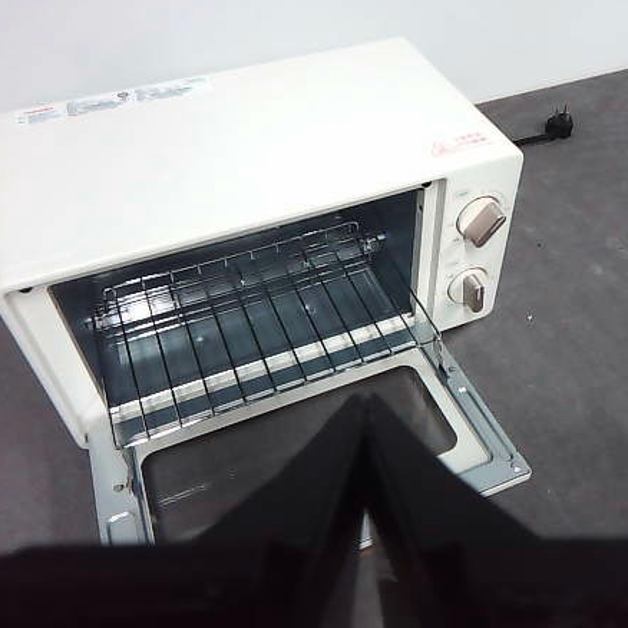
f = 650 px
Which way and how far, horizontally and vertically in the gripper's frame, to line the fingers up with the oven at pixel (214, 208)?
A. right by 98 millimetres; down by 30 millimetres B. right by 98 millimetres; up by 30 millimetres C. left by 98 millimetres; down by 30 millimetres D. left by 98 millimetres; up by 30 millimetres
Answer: C
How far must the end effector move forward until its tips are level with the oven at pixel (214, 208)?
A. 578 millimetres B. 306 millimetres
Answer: B
